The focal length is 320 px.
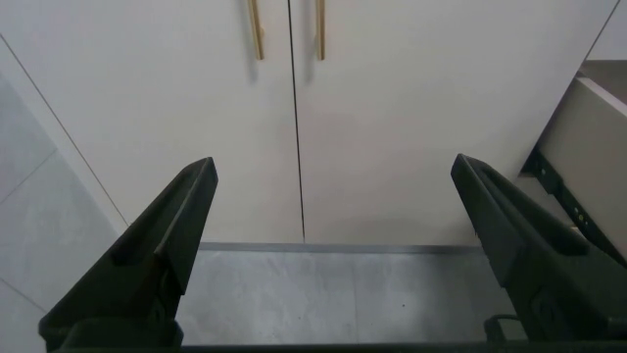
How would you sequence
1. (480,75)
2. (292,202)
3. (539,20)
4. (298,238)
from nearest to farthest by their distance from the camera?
1. (539,20)
2. (480,75)
3. (292,202)
4. (298,238)

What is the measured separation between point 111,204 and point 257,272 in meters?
0.390

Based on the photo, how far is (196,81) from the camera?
48.5 cm

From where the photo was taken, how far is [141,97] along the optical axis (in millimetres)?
504

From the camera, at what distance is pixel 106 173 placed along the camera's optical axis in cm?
62.2

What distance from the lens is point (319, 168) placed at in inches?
23.89

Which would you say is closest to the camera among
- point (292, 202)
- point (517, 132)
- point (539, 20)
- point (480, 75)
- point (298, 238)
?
point (539, 20)

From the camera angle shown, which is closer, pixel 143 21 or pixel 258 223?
pixel 143 21

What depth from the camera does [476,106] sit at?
1.657 ft

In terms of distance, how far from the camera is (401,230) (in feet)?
2.423

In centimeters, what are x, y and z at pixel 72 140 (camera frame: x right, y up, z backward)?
(-43.1, 7.4, -56.7)

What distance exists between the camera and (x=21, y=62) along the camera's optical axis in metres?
0.467

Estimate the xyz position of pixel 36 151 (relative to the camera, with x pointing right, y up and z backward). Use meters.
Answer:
(-0.478, 0.053, -0.546)

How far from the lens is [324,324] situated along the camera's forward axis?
2.499 feet

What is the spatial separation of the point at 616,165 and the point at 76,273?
941mm

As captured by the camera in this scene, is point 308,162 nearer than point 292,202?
Yes

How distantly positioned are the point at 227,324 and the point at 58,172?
0.483 meters

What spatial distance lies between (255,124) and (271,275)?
472 mm

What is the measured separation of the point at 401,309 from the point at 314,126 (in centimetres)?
51.9

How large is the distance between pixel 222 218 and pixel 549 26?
2.170 feet

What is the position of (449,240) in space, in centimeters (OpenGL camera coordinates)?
(32.6, -14.1, -76.1)

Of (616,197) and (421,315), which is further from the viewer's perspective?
(421,315)

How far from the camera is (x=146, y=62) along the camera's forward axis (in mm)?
464
